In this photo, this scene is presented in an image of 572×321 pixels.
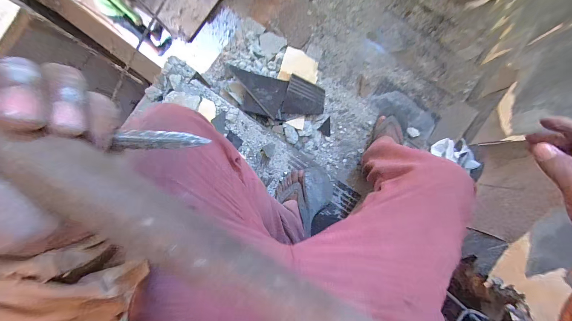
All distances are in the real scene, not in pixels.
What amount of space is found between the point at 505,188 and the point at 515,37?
0.822 m

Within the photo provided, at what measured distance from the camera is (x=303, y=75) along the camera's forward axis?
0.791 metres

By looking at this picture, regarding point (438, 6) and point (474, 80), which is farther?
point (438, 6)

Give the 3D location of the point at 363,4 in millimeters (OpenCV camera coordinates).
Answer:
(363, -730, 1146)

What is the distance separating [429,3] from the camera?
142.1 centimetres

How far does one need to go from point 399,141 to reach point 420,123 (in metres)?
0.280

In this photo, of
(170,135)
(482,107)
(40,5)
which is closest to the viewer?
(170,135)

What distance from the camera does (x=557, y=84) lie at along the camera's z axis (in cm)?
67.3

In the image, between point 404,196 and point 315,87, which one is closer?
point 404,196

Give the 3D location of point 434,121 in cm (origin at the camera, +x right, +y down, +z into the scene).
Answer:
(57.2, -15.1, 94.8)

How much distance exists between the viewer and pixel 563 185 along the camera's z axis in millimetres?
235

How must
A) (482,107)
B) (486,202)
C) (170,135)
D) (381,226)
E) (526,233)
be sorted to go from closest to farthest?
(170,135) → (381,226) → (526,233) → (486,202) → (482,107)

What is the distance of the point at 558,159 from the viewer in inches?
9.42

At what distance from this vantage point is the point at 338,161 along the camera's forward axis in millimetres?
826

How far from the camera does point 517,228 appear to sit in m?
0.534

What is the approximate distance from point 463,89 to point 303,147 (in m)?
0.896

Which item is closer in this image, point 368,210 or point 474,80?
point 368,210

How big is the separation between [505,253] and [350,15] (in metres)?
1.116

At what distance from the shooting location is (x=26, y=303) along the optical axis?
0.141 metres

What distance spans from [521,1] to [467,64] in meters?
0.416

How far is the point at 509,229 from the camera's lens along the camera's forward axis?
0.548 m

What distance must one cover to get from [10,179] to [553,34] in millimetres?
1295

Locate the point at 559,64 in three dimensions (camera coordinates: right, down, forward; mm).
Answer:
(782, -274, 700)
